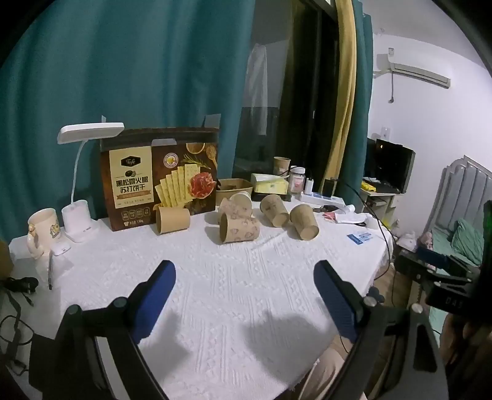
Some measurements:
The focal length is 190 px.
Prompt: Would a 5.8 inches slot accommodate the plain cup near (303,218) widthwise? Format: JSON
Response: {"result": true}

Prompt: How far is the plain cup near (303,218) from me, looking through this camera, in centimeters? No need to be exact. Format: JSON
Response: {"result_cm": 49}

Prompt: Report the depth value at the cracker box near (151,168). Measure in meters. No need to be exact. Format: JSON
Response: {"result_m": 0.43}

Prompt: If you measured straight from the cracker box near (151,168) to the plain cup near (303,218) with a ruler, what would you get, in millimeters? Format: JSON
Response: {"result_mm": 418}

